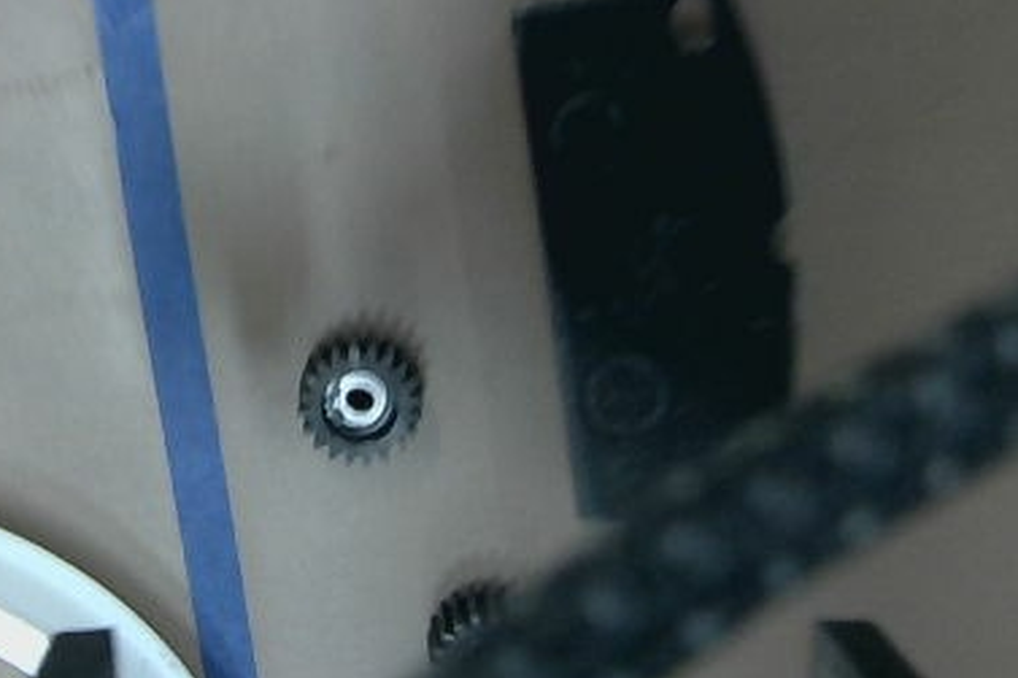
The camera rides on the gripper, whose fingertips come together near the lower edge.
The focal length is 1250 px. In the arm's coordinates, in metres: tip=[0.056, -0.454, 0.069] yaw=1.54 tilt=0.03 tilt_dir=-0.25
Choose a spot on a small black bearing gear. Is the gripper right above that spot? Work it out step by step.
Small black bearing gear: at (363, 384)
Where the gripper would land: (458, 662)
Error right in the picture ≈ -0.013 m
Error up in the picture ≈ 0.020 m
Picture right, in the arm's axes = (cos(yaw), sin(yaw)) = (cos(1.54), sin(1.54)) = (0.031, 1.000)
Picture up, in the arm's axes = (-sin(yaw), cos(yaw)) = (-1.000, 0.031)
Move = error right × picture right + error up × picture up = -0.013 × (0.031, 1.000) + 0.020 × (-1.000, 0.031) = (-0.020, -0.012) m
Target = tip + move = (0.056, -0.454) + (-0.020, -0.012) = (0.036, -0.466) m
Length of the move = √((-0.020)² + (-0.012)²) = 0.023 m
Lined up (within 0.02 m)? 0.023 ≥ 0.02, so no
